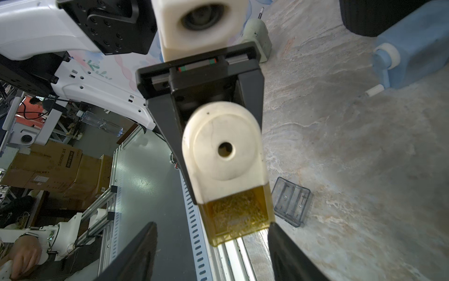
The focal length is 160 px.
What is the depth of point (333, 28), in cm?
35.0
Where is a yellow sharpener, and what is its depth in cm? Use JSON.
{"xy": [222, 137], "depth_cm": 8.3}
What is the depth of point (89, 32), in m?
0.170
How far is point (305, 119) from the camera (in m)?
0.317
